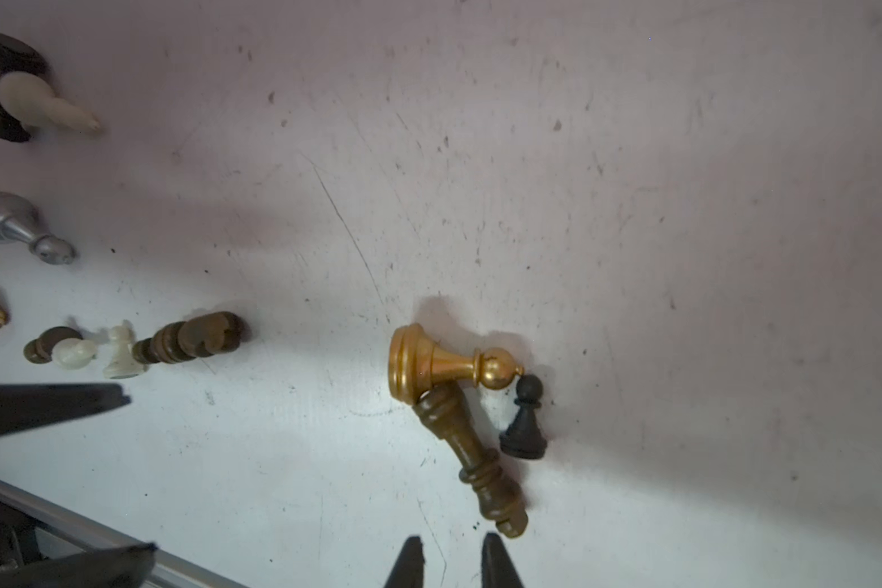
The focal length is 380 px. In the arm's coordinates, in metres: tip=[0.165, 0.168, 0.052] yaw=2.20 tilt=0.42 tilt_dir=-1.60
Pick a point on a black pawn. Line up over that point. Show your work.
Black pawn: pixel (521, 441)
Where the gripper would land: (496, 470)
Error right in the picture: about 0.009 m
Error up in the picture: about 0.012 m
Picture right, in the arm's axes = (cos(yaw), sin(yaw)) = (cos(2.20), sin(2.20)) = (-0.589, 0.808)
Picture up, in the arm's axes = (-sin(yaw), cos(yaw)) = (-0.808, -0.589)
Move = error right * picture right + error up * picture up = 0.009 * (-0.589, 0.808) + 0.012 * (-0.808, -0.589) = (-0.015, 0.000) m
Goal = tip + move = (0.165, 0.168) + (-0.015, 0.000) = (0.150, 0.168) m
Length of the move = sqrt((-0.015)^2 + 0.000^2) = 0.015 m
Already lined up (within 0.02 m)? 0.015 < 0.02, so yes
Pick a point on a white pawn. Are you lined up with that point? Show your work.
White pawn: pixel (121, 368)
Where the gripper would land: (496, 470)
Error right in the picture: about -0.188 m
Error up in the picture: about 0.015 m
Picture right, in the arm's axes = (cos(yaw), sin(yaw)) = (cos(2.20), sin(2.20)) = (-0.589, 0.808)
Picture up, in the arm's axes = (-sin(yaw), cos(yaw)) = (-0.808, -0.589)
Move = error right * picture right + error up * picture up = -0.188 * (-0.589, 0.808) + 0.015 * (-0.808, -0.589) = (0.099, -0.161) m
Goal = tip + move = (0.165, 0.168) + (0.099, -0.161) = (0.264, 0.007) m
Length of the move = sqrt(0.099^2 + (-0.161)^2) = 0.189 m
Lined up (within 0.02 m)? 0.189 >= 0.02, so no
